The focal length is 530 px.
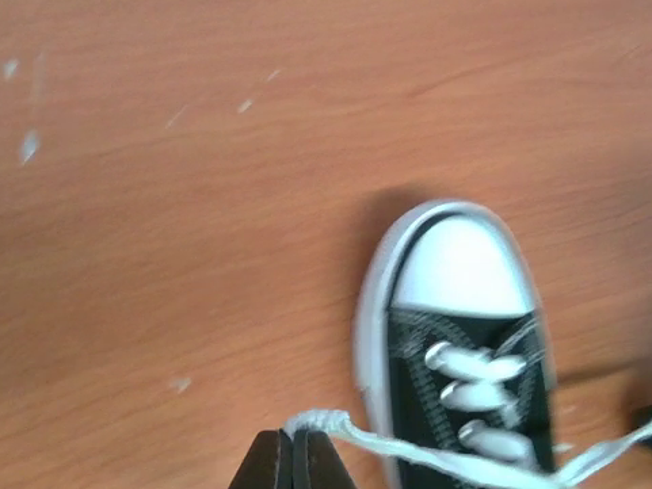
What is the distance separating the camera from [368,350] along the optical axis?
0.228 metres

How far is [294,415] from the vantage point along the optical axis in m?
0.228

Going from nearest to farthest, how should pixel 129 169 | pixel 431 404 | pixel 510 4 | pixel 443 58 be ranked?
1. pixel 431 404
2. pixel 129 169
3. pixel 443 58
4. pixel 510 4

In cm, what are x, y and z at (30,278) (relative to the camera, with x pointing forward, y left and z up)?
(20.9, 12.1, -1.4)

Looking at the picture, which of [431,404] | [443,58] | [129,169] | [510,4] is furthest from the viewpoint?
[510,4]

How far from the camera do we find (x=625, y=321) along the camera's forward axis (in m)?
0.303

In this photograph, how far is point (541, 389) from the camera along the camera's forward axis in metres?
0.241

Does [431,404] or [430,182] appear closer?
[431,404]

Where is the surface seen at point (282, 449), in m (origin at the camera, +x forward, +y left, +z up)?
(0.084, 0.007, -0.033)

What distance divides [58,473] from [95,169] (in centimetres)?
12.7

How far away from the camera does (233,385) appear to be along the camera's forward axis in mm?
223

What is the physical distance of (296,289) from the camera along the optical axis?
0.245m

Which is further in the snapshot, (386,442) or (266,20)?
(266,20)

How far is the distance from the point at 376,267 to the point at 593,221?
15.4cm

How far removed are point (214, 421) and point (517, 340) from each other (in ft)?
0.440

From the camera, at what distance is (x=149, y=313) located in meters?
0.220

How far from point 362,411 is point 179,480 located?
85 millimetres

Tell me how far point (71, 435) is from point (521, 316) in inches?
7.70

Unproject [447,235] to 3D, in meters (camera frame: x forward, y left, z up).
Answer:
(0.235, -0.053, 0.004)

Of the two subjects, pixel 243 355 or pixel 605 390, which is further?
pixel 605 390

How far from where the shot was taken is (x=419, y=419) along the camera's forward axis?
0.212 m

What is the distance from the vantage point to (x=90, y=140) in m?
0.233

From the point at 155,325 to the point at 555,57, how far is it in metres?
0.289
